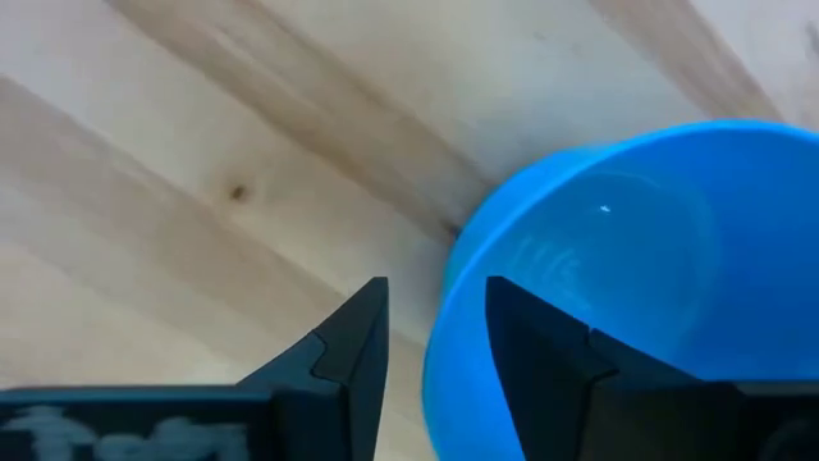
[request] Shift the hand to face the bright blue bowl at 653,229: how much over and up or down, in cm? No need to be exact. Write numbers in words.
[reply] Seven centimetres to the right, then one centimetre up.
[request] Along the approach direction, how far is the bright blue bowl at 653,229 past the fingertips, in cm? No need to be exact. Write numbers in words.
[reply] Three centimetres.
